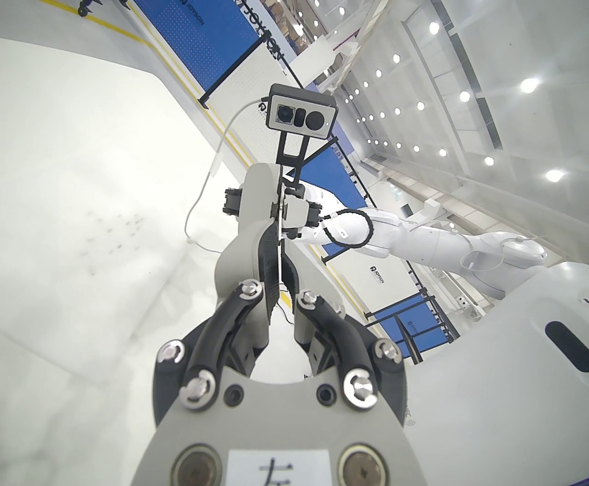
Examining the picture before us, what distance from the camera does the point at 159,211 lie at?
0.375 metres

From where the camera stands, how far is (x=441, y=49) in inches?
200.12

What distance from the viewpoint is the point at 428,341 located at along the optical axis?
119.55 inches

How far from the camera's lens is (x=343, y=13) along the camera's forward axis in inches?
240.62

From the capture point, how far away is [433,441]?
0.928 ft

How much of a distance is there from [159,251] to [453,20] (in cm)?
805.5

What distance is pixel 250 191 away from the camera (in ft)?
0.528

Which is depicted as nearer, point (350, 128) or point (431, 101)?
point (431, 101)

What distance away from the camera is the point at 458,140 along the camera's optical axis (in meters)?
6.074

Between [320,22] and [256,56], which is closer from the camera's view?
[256,56]

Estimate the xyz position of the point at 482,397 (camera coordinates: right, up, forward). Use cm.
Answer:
(27.0, -21.3, 27.7)

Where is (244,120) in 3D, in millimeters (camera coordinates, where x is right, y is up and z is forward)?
(-546, 1611, 2844)

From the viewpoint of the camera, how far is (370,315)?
14.085ft

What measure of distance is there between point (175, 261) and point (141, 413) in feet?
0.665

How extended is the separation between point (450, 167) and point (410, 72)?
3081 millimetres

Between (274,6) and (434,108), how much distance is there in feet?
17.825

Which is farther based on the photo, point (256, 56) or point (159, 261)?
point (256, 56)

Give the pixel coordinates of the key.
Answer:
[278,258]
